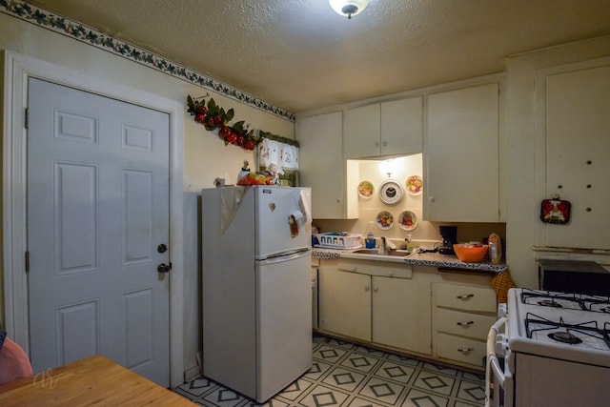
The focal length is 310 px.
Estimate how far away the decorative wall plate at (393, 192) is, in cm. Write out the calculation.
Edges: (391, 179), (391, 205)
Actual size ≈ 26.5 cm
Apparent size = 205 − 179 = 26 px
Distance = focal length × actual size / apparent size = 310 × 26.5 / 26 = 316.0 cm
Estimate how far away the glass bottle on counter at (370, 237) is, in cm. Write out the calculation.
Edges: (369, 222), (371, 249)
Actual size ≈ 27.3 cm
Apparent size = √((371 − 369)² + (249 − 222)²) = 27 px
Distance = focal length × actual size / apparent size = 310 × 27.3 / 27 = 313.4 cm
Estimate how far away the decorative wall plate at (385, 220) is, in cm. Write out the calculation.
Edges: (384, 210), (384, 230)
Actual size ≈ 20.8 cm
Apparent size = 230 − 210 = 20 px
Distance = focal length × actual size / apparent size = 310 × 20.8 / 20 = 322.4 cm
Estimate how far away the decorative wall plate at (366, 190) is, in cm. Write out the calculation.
Edges: (365, 180), (365, 198)
Actual size ≈ 20.4 cm
Apparent size = 198 − 180 = 18 px
Distance = focal length × actual size / apparent size = 310 × 20.4 / 18 = 351.3 cm
